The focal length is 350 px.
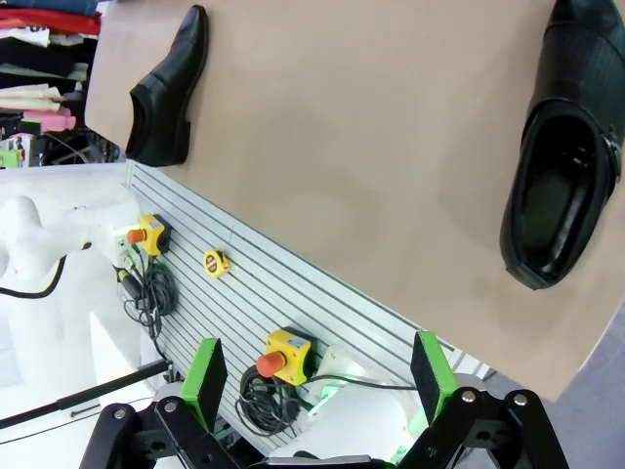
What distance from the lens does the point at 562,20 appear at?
0.19 metres

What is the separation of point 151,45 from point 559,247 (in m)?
0.74

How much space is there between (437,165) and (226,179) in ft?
0.99

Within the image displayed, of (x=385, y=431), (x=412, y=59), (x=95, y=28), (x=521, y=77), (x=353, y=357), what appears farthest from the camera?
(x=95, y=28)

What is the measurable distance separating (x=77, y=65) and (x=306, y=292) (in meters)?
1.66

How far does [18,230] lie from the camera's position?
2.084 feet

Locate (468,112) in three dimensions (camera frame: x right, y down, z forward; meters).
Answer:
(0.145, -0.118, 0.295)

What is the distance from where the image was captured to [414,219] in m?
0.34

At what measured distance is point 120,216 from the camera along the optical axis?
87.1cm

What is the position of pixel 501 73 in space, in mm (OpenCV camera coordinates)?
(173, -152, 268)

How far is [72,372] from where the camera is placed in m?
1.74

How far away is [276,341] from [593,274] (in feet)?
1.63

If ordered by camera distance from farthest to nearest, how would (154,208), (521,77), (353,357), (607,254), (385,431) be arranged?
(154,208), (353,357), (385,431), (521,77), (607,254)

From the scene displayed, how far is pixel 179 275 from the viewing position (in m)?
0.86

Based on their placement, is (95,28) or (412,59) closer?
(412,59)

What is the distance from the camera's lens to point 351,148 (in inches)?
14.72

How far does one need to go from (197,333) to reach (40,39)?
1511 mm

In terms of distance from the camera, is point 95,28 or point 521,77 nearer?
point 521,77

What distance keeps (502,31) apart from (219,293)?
714 millimetres

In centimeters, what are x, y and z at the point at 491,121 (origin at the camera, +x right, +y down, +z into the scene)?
(16.4, -10.8, 28.3)

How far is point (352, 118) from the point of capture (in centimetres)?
36.8

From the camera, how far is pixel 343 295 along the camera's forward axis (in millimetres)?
572

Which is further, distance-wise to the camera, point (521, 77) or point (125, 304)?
point (125, 304)
